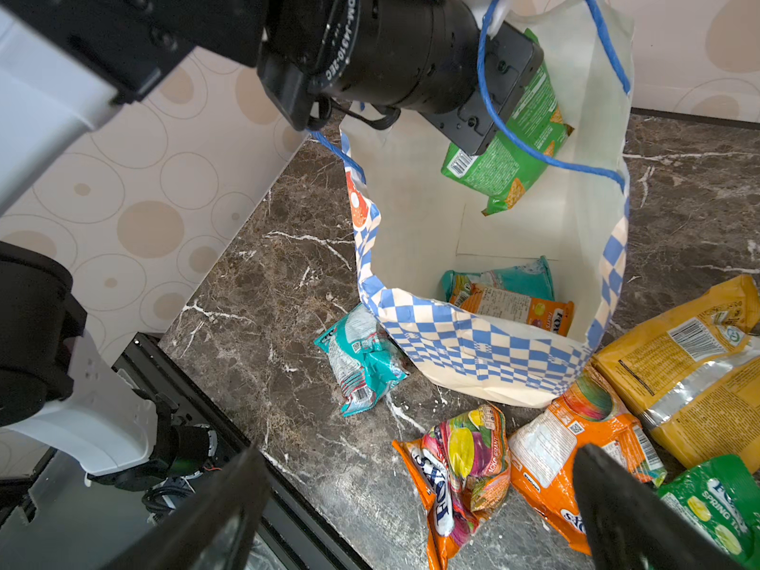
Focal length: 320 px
Where, left or right, would the teal packet @ (x=507, y=276) be in a left-right mirrored copy of the picture?
Options: left | right
Answer: left
If the green snack packet @ (x=508, y=158) gets towed away from the middle of the image, which side goes first, right or left?
Options: left | right
Answer: right
Would pulling the green snack packet @ (x=508, y=158) to the right bring it closer to the centre of the photo?
Options: no | yes
Answer: no
Reading the image from its top edge downward, does the green snack packet @ (x=508, y=158) come before the teal packet @ (x=507, y=276)?
Options: no | yes
Answer: yes
